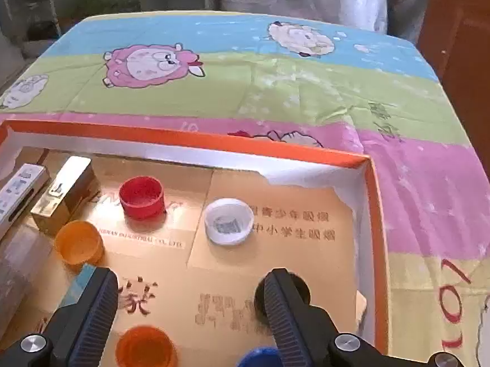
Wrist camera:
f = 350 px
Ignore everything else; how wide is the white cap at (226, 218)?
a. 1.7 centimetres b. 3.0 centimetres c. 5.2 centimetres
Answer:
b
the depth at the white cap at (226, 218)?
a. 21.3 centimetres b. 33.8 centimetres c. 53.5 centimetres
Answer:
a
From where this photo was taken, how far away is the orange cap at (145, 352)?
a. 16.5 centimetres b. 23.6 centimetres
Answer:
a
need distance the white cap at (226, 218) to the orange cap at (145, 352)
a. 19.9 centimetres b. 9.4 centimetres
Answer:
b
